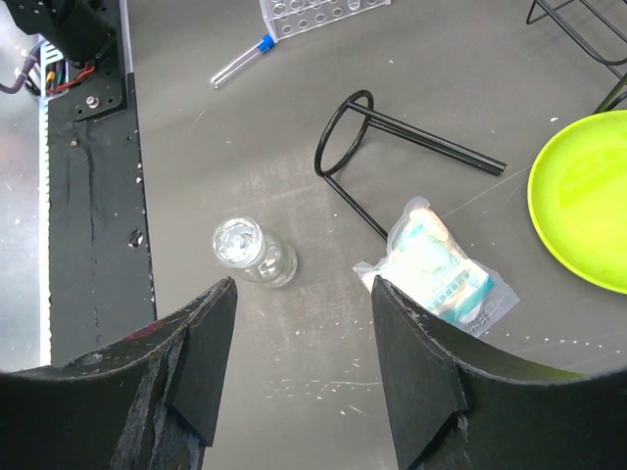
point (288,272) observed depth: 344 mm
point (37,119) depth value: 461 mm
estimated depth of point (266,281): 331 mm
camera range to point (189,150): 410 mm
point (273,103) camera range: 402 mm
